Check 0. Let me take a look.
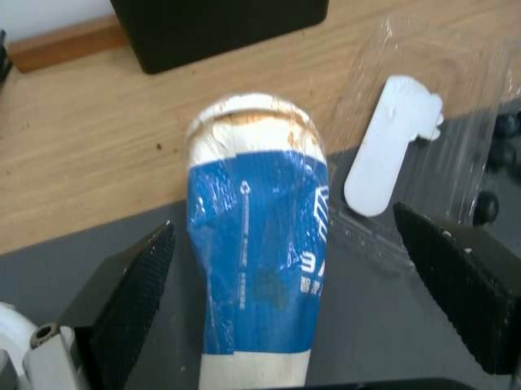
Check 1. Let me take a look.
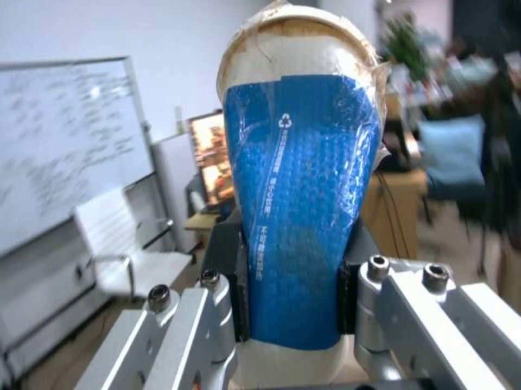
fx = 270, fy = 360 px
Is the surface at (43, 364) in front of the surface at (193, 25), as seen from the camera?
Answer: yep
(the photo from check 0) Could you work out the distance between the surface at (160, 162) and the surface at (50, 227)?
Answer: 0.104 meters
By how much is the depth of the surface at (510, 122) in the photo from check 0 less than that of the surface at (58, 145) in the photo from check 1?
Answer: 1.720 meters
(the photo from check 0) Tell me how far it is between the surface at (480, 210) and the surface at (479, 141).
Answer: 0.055 meters
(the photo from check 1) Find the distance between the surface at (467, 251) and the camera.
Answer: 2.330 meters
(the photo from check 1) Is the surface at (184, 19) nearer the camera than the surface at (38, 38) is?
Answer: nope
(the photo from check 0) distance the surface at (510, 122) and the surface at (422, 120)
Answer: 0.070 meters
